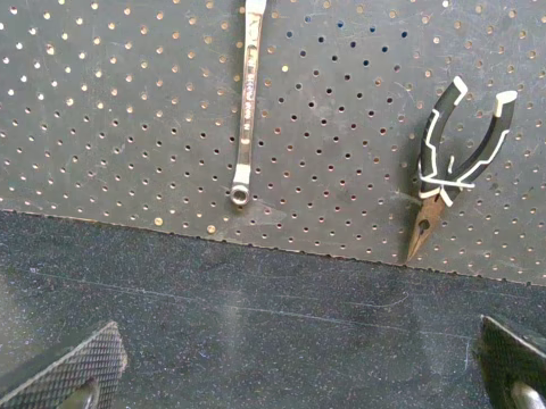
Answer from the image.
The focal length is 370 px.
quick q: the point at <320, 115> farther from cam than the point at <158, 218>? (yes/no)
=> no
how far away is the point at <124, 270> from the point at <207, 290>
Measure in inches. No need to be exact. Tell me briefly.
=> Straight line: 3 inches.
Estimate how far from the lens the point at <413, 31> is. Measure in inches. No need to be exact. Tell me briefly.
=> It's roughly 11 inches from the lens.
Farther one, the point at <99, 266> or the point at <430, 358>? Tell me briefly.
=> I think the point at <99, 266>.
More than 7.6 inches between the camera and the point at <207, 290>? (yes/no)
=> yes
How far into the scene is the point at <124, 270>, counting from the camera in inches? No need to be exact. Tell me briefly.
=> The camera is 13 inches from the point at <124, 270>.
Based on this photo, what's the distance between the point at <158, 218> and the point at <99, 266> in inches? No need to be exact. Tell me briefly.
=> That's roughly 3 inches.
